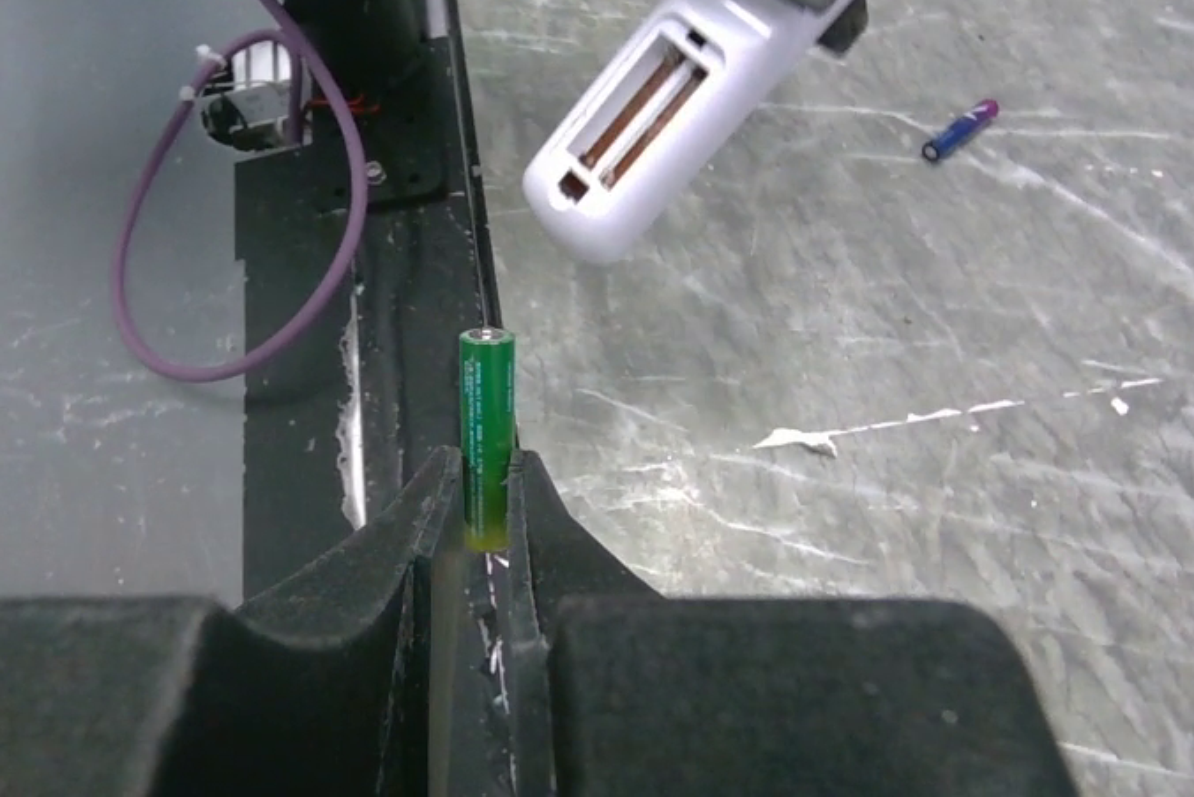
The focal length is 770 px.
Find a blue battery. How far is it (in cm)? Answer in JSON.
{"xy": [977, 117], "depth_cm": 37.7}
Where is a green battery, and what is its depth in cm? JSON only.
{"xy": [488, 345], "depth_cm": 13.8}
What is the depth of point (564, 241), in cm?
24.8
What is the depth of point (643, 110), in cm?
23.9
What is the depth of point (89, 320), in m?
0.393
